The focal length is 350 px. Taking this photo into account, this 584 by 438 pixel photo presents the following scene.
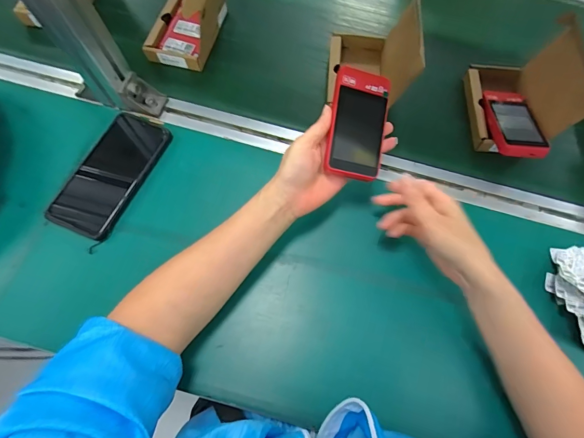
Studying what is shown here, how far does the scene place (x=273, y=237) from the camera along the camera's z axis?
0.38 metres

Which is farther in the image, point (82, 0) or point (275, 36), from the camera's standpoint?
point (275, 36)

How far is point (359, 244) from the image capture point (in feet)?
1.45

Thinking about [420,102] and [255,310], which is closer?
[255,310]

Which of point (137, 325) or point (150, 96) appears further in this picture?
point (150, 96)

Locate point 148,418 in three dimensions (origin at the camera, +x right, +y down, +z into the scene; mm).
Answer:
(-106, 150, 275)

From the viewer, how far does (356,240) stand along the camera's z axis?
0.44 metres

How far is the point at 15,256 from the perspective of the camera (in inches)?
17.10

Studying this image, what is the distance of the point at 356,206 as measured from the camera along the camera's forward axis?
0.45 meters

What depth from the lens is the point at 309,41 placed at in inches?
25.59

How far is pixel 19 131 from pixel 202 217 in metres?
0.26

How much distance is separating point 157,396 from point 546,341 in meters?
0.34

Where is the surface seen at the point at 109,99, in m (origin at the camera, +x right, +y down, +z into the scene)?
(-0.238, -0.158, 0.489)

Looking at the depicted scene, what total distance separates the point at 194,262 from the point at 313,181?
0.476 ft

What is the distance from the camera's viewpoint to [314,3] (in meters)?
0.66

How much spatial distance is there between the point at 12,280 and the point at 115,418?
28.0cm

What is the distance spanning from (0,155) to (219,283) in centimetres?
32.9

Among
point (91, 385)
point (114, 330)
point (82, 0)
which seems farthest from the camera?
point (82, 0)

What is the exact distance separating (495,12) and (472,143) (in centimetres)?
33.3

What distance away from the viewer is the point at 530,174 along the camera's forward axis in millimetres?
476

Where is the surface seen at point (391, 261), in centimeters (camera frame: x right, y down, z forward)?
(12.5, 5.3, 43.2)

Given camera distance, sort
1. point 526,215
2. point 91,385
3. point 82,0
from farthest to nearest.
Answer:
1. point 526,215
2. point 82,0
3. point 91,385

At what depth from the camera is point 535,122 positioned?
1.502 feet
